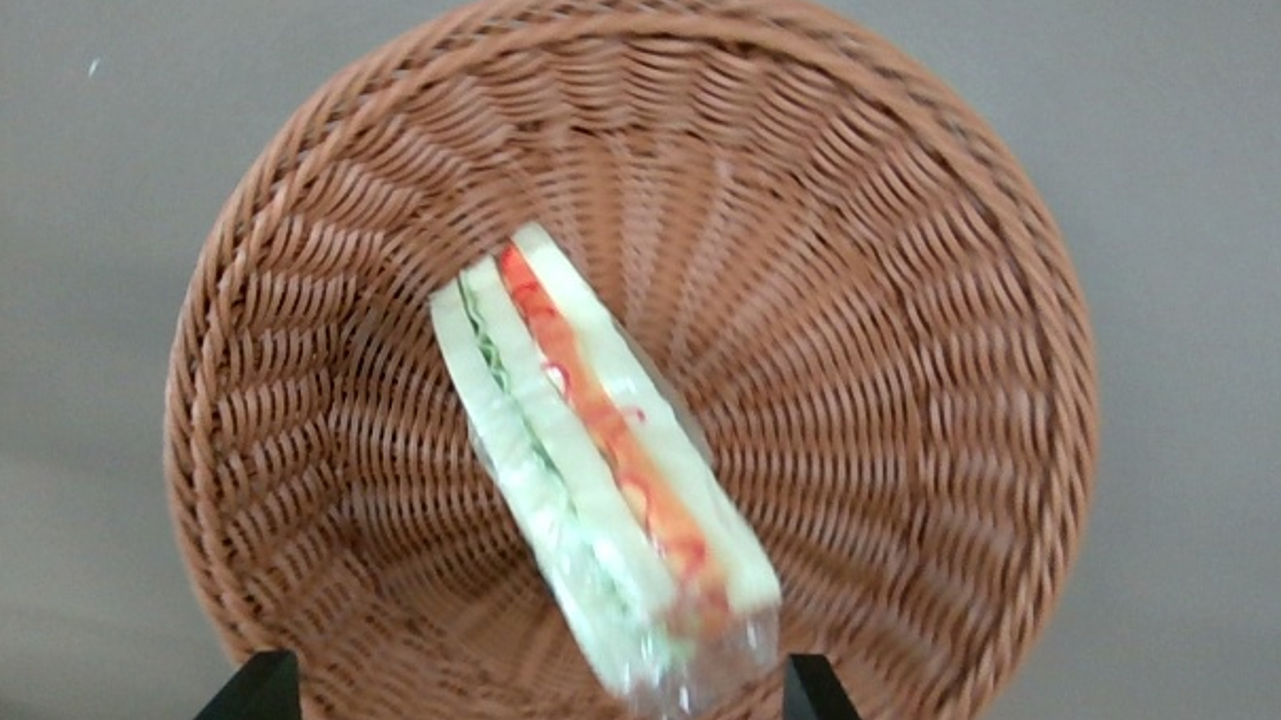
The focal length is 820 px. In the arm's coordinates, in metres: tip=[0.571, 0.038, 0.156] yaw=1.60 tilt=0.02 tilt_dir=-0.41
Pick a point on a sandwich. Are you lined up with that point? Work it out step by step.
Sandwich: at (600, 464)
Going straight down, the gripper lands at: (560, 584)
Offset right in the picture ≈ 0.010 m
Offset up in the picture ≈ 0.027 m
Picture right, in the arm's axes = (cos(yaw), sin(yaw)) = (cos(1.60), sin(1.60)) = (-0.029, 1.000)
Picture up, in the arm's axes = (-sin(yaw), cos(yaw)) = (-1.000, -0.029)
Move = offset right * picture right + offset up * picture up = 0.010 * (-0.029, 1.000) + 0.027 * (-1.000, -0.029) = (-0.027, 0.009) m
Target = tip + move = (0.571, 0.038) + (-0.027, 0.009) = (0.544, 0.047) m
Distance to move = sqrt((-0.027)^2 + 0.009^2) = 0.028 m
Lined up (within 0.02 m)? 0.028 >= 0.02, so no
